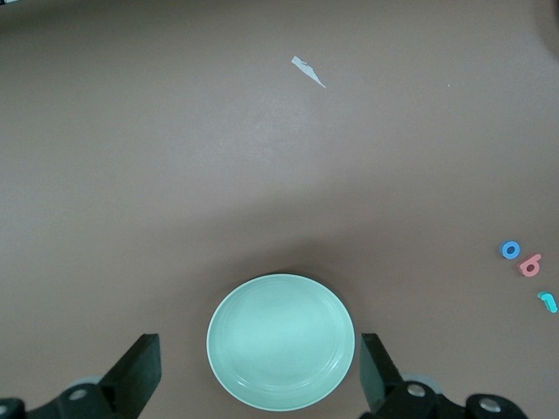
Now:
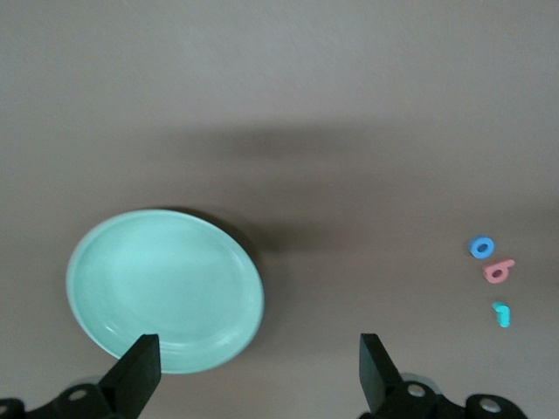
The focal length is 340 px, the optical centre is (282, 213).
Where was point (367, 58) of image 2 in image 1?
[384, 141]
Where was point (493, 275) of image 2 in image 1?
[528, 270]
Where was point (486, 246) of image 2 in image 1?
[513, 248]
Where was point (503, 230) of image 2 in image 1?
[521, 233]
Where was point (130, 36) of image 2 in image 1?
[228, 166]
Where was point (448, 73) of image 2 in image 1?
[441, 136]
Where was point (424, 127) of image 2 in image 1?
[436, 174]
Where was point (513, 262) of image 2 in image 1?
[539, 255]
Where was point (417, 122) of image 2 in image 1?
[431, 172]
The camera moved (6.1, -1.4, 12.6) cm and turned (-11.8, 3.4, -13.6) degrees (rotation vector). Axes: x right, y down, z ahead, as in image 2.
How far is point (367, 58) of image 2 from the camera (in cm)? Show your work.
In image 1: (384, 141)
Lens distortion: small
Without the rotation = (384, 141) rotated by (11.8, -3.4, 13.6) degrees = (391, 92)
Disparity in y = 92 - 58 = 34 px
Pixels from centre = 92 - 213 = -121 px
Depth = (focal length × move down - pixels from centre × move ahead) / disparity = (340 × (-1.4) - (-121) × 12.6) / 34 = (-476 - (-1524.6)) / 34 = 1048.6 / 34 = 30.8 cm
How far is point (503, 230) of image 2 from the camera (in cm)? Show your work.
In image 1: (521, 233)
Lens distortion: small
Without the rotation = (521, 233) rotated by (11.8, -3.4, 13.6) degrees = (488, 215)
Disparity in x = 488 - 503 = -15 px
Pixels from centre = 488 - 282 = 206 px
Depth = (focal length × move right - pixels from centre × move ahead) / disparity = (340 × 6.1 - 206 × 12.6) / (-15) = (2074 - 2595.6) / (-15) = -521.6 / (-15) = 34.8 cm
